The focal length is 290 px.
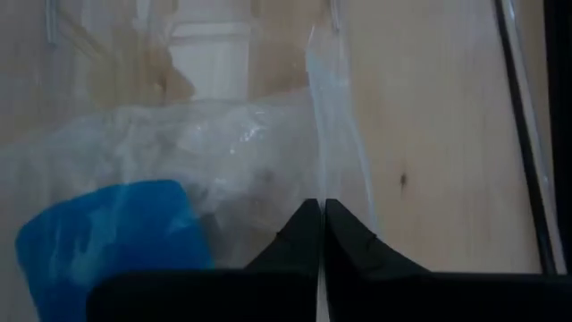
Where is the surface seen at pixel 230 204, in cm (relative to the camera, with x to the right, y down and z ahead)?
(-2.6, 1.9, 13.2)

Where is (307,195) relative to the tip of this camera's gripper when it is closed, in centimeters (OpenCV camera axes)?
(-0.1, -0.3, 2.8)

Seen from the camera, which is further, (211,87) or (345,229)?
(211,87)

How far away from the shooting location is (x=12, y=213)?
12.1 cm

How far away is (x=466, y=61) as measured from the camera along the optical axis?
0.513 feet

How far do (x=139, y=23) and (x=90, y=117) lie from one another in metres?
0.050

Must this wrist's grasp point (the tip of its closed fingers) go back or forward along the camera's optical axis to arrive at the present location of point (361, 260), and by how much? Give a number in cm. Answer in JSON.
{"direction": "back", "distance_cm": 4.7}

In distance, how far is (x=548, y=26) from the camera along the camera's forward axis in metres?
0.164

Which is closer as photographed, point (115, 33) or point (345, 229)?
point (345, 229)

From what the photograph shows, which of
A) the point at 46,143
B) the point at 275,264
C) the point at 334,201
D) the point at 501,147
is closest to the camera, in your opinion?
the point at 275,264

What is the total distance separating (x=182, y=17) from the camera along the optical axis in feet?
0.460

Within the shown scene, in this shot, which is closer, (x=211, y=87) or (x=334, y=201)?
(x=334, y=201)

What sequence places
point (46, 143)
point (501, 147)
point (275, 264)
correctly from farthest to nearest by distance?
point (501, 147), point (46, 143), point (275, 264)

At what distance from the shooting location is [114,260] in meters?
0.112

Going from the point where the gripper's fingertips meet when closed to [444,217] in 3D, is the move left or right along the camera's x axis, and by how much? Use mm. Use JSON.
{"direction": "right", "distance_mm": 68}

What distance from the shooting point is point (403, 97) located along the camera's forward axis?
0.149 m

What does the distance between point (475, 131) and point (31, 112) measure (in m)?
0.214

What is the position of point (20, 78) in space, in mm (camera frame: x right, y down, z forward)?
(-120, -38, 129)

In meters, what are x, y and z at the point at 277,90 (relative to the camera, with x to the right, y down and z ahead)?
(-0.005, -0.035, 0.142)

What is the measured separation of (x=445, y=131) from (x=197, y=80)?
0.127 meters

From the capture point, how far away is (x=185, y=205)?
12.2 cm

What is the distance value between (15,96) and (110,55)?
44 millimetres

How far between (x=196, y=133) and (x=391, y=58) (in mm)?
106

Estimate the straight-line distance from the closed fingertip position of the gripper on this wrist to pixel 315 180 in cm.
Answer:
3.2

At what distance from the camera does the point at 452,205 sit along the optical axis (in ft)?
0.478

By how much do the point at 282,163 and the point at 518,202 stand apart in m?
0.126

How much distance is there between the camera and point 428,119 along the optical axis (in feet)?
0.491
